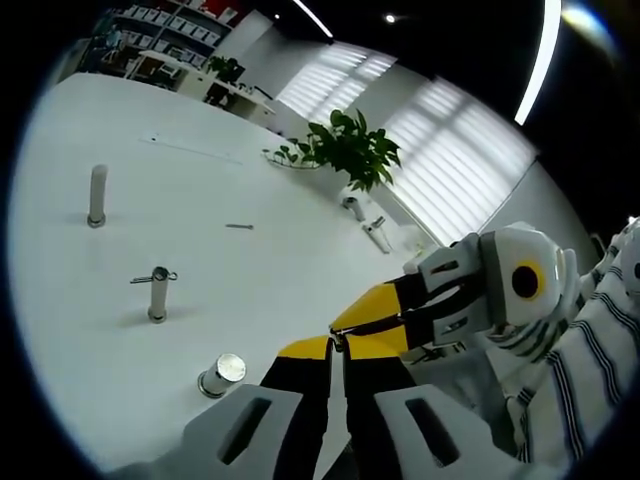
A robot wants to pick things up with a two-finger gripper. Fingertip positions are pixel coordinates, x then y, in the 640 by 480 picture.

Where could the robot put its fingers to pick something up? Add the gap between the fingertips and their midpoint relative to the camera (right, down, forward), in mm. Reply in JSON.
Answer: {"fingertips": [[200, 355], [240, 398]], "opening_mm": 42, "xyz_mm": [-82, 95, 113]}

